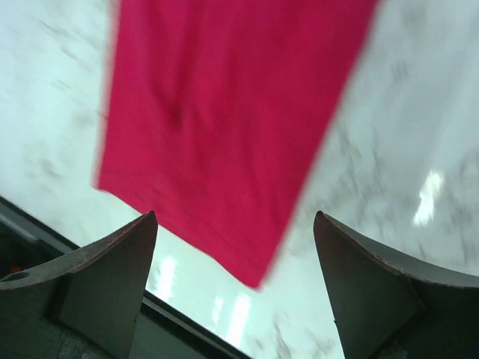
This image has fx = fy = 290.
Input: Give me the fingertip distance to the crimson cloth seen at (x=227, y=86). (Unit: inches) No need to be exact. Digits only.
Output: 5
